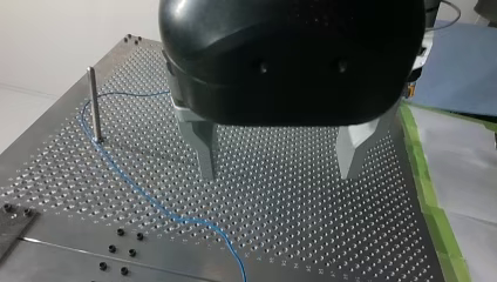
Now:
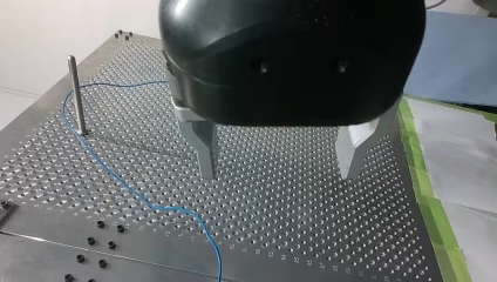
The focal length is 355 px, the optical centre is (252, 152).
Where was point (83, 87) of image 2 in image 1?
[96, 93]
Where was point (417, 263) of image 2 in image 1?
[423, 272]
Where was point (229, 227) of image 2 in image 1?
[243, 235]
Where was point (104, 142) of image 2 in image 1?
[120, 150]
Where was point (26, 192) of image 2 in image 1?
[47, 199]
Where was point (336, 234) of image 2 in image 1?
[346, 243]
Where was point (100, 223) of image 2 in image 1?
[120, 231]
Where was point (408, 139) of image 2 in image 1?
[412, 148]
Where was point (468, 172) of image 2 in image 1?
[469, 181]
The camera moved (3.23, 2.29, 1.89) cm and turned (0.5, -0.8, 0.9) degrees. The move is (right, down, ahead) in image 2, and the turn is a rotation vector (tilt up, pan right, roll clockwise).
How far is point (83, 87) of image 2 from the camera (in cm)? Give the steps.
Same point in image 1: (96, 93)
Lens distortion: small
Corrected for the turn = (96, 93) rotated by (-0.5, 0.8, -0.9) degrees = (101, 99)
Shift in x = 101 - 83 = 18 px
Pixels from centre = 101 - 252 = -151 px
Depth = (focal length · move right - pixels from centre · move ahead) / shift = (355 · 3.23 - (-151) · 1.89) / 18 = (1146.65 - (-285.39)) / 18 = 1432.04 / 18 = 79.6 cm
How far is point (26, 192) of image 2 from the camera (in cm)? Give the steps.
Same point in image 1: (47, 199)
Lens distortion: small
Corrected for the turn = (47, 199) rotated by (-0.5, 0.8, -0.9) degrees = (54, 205)
Shift in x = 54 - 26 = 28 px
Pixels from centre = 54 - 252 = -198 px
Depth = (focal length · move right - pixels from centre · move ahead) / shift = (355 · 3.23 - (-198) · 1.89) / 28 = (1146.65 - (-374.22)) / 28 = 1520.87 / 28 = 54.3 cm
